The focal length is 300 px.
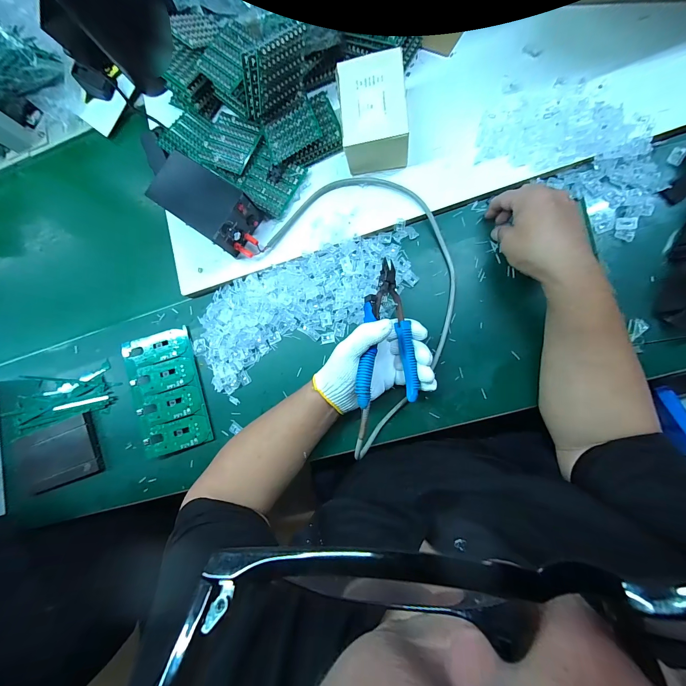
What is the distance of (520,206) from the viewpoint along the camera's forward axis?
0.344m

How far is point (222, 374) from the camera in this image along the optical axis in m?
0.467

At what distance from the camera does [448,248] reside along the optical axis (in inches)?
17.01

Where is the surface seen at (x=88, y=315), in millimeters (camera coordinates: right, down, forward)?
(-756, -83, 898)

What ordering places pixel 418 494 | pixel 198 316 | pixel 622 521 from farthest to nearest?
pixel 198 316, pixel 418 494, pixel 622 521

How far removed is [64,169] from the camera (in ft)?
2.234

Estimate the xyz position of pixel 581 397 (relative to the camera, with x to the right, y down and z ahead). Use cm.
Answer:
(26.6, 6.1, 33.7)

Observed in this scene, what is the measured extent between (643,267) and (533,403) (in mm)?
223

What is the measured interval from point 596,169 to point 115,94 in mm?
817

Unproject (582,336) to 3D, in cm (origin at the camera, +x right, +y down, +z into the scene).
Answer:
(25.5, -0.7, 32.2)

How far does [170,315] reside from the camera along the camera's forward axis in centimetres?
50.0

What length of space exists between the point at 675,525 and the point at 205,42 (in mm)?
768

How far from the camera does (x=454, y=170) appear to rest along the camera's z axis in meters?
0.434

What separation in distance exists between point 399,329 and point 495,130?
30.5 centimetres

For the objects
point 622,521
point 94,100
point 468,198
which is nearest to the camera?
point 622,521

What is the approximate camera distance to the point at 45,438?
50.2cm

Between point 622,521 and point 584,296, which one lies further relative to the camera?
point 584,296

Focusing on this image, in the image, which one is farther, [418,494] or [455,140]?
[455,140]

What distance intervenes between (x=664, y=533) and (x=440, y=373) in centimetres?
24.4

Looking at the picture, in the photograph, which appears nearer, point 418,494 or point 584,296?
point 584,296

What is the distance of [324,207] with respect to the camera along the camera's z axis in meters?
0.457

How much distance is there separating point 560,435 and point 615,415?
61 mm

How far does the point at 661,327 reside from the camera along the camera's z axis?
0.378 m
